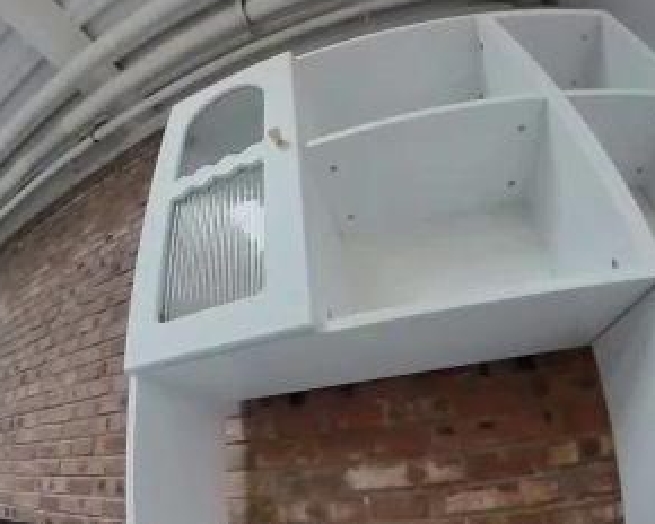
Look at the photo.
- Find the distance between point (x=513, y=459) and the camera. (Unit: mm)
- 477 millimeters.
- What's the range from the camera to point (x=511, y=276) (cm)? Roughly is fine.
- About 59 centimeters.
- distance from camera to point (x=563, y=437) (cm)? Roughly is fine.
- That's 47 centimeters.
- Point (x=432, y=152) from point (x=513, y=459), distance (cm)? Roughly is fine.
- Best guess: 54 centimeters.
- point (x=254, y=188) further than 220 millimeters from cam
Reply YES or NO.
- YES
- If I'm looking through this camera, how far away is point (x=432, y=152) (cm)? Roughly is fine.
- It's 58 centimeters away.
